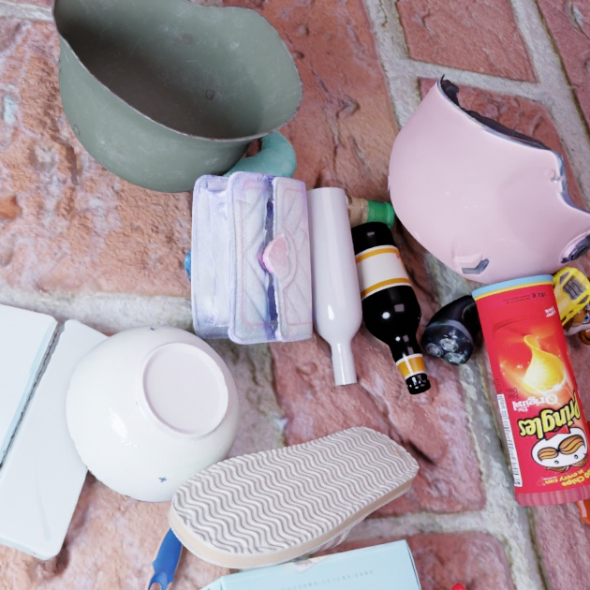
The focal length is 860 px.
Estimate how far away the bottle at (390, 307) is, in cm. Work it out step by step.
Endpoints: (386, 225), (409, 391)
True size ≈ 17.4 cm
Size in the image = √((409 - 386)² + (391 - 225)²) = 168 px
Distance = focal length · true size / size in the image = 860 · 17.4 / 168 = 89.1 cm
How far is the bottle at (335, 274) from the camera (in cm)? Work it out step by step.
Endpoints: (331, 187), (341, 385)
True size ≈ 20.1 cm
Size in the image = √((341 - 331)² + (385 - 187)²) = 198 px
Distance = focal length · true size / size in the image = 860 · 20.1 / 198 = 87.3 cm
